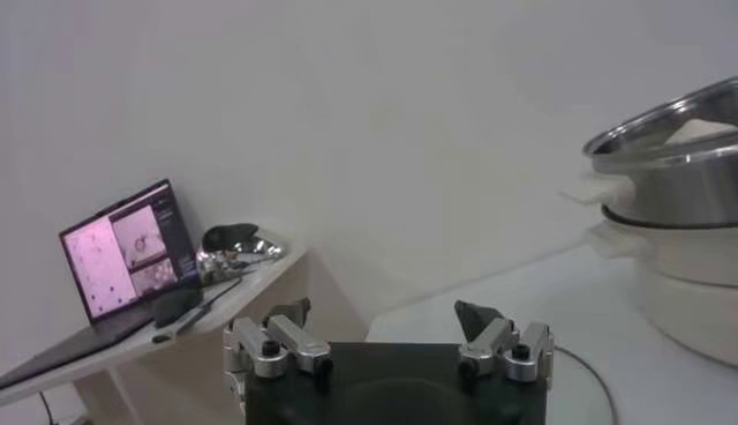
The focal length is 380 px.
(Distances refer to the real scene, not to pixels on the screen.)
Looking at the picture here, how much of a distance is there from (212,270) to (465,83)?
24.99 inches

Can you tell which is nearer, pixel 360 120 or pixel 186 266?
pixel 360 120

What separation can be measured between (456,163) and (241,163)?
18.05 inches

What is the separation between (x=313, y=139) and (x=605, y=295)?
584 mm

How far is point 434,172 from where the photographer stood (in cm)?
74.7

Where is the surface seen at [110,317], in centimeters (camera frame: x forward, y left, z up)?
(92.8, 64.4, -25.3)

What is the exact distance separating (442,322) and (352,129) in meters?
0.406

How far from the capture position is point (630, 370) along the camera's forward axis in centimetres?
39.5

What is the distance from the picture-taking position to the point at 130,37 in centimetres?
82.2

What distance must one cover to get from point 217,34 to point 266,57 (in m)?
0.120

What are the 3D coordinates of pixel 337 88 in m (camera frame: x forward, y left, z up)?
(0.752, 0.067, 0.249)

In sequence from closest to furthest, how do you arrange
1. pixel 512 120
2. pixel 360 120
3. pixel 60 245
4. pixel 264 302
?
pixel 512 120 < pixel 360 120 < pixel 264 302 < pixel 60 245

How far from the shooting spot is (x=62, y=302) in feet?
3.362

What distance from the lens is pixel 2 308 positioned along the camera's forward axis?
1080 mm

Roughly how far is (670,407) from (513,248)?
42.0 centimetres

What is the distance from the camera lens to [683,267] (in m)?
0.334

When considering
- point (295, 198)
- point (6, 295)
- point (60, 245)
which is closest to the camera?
point (295, 198)

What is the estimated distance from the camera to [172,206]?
0.858 meters

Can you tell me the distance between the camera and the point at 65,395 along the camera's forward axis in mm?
1102

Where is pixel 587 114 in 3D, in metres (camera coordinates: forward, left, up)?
(0.669, -0.385, 0.176)

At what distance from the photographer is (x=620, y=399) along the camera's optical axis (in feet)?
1.208

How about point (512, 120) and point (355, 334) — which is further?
point (355, 334)

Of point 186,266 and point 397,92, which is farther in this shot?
point 186,266
